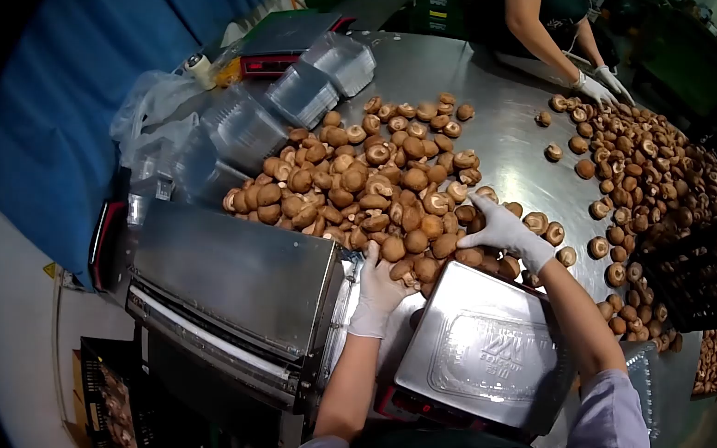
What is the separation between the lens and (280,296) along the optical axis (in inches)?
16.16

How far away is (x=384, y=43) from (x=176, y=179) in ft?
2.384

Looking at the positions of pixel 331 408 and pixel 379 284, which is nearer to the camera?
pixel 331 408

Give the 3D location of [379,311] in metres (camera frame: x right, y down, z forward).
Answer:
(0.033, 0.142, 0.448)

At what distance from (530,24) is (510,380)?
0.776 meters

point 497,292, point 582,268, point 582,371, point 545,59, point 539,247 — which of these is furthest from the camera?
point 545,59

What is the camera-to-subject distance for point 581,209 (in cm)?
50.4

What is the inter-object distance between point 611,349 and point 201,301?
0.647 metres

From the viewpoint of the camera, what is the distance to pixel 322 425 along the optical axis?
0.338 m

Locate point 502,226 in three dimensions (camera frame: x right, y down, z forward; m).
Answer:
(0.226, 0.002, 0.407)

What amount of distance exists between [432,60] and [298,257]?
69.2 cm

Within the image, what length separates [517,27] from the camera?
49.2cm

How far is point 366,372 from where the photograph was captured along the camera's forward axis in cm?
39.7

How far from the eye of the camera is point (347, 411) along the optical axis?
0.351 meters

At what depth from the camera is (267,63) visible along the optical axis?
757mm

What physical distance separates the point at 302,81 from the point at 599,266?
2.750ft

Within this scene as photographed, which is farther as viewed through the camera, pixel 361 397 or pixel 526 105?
pixel 526 105

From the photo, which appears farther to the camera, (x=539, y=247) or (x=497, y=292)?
(x=497, y=292)

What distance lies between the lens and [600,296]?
0.433 meters

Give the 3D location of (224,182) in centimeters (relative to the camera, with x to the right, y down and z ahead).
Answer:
(-30.2, -9.7, 58.5)

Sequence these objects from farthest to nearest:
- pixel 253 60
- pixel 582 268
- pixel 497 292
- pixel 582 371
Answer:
pixel 253 60 > pixel 582 268 > pixel 497 292 > pixel 582 371

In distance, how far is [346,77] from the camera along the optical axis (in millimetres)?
657

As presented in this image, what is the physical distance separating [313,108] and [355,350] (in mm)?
536
